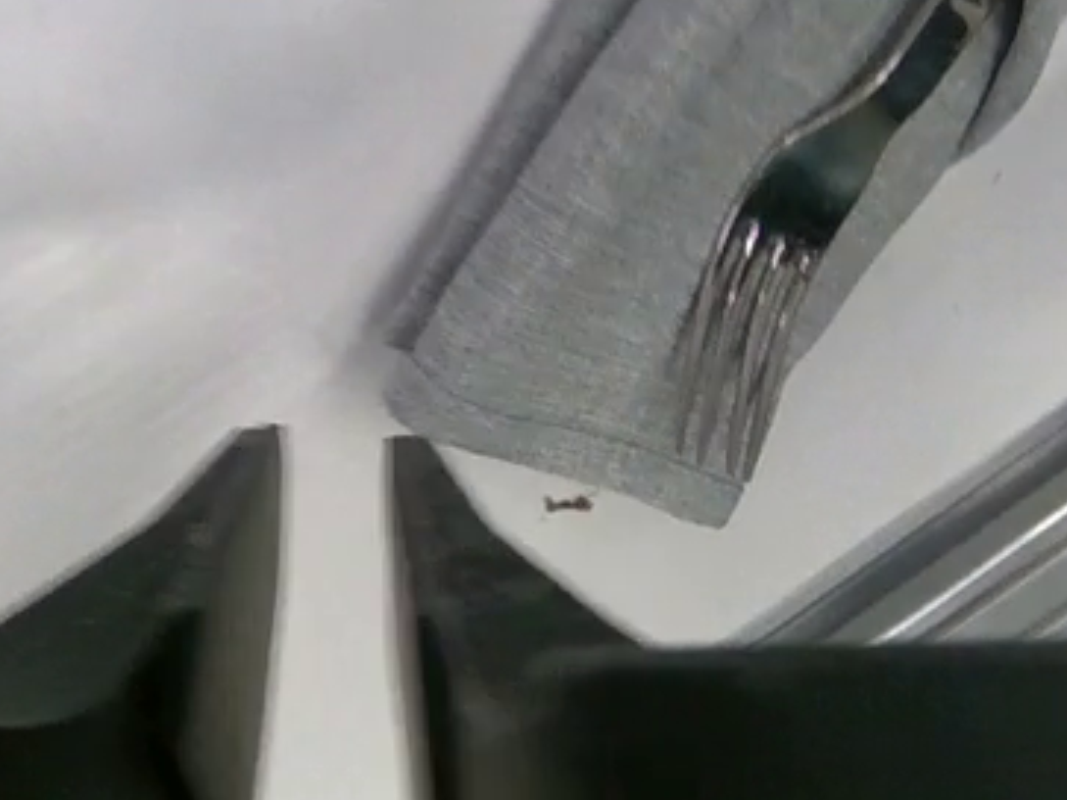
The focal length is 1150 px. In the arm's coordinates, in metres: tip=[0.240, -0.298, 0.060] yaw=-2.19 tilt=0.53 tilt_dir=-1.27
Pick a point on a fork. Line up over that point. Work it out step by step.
Fork: at (803, 189)
Going straight down, the gripper lands at: (240, 286)
Error right in the picture ≈ 0.103 m
Error up in the picture ≈ 0.007 m
Picture right, in the arm's axes = (cos(yaw), sin(yaw)) = (cos(-2.19), sin(-2.19)) = (-0.580, -0.814)
Picture up, in the arm's axes = (-sin(yaw), cos(yaw)) = (0.814, -0.580)
Move = error right * picture right + error up * picture up = 0.103 * (-0.580, -0.814) + 0.007 * (0.814, -0.580) = (-0.054, -0.088) m
Goal = tip + move = (0.240, -0.298) + (-0.054, -0.088) = (0.186, -0.386) m
Length of the move = sqrt((-0.054)^2 + (-0.088)^2) = 0.103 m
Lined up already (within 0.02 m)? 0.103 >= 0.02, so no
